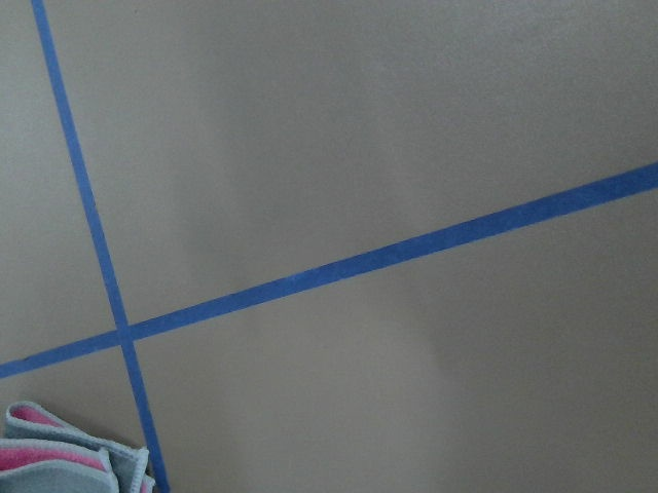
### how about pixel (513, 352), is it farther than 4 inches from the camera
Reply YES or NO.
YES

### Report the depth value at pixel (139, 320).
11.6 inches

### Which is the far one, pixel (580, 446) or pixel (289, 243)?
pixel (289, 243)

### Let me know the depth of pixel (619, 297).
8.0 inches

